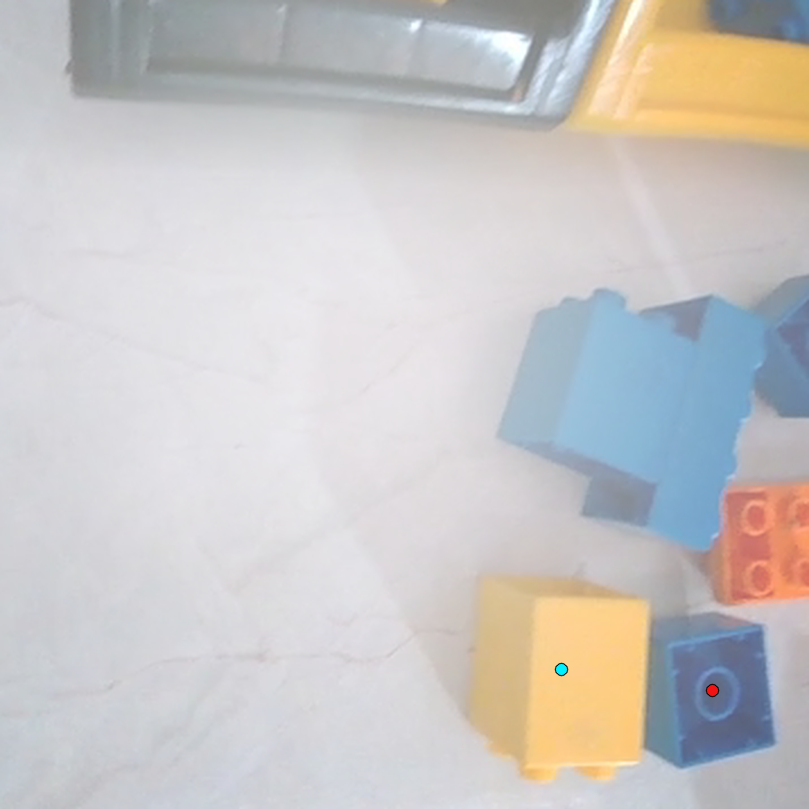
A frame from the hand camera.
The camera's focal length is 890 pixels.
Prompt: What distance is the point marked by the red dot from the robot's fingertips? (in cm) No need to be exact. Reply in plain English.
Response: I estimate 18 cm.

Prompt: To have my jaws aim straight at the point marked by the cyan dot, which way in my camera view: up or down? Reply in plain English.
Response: That's a move down.

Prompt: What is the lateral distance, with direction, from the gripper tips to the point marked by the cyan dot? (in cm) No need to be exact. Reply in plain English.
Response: Something like 4 cm to the right.

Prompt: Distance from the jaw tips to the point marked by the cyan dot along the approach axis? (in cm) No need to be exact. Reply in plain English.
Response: About 8 cm, forward only.

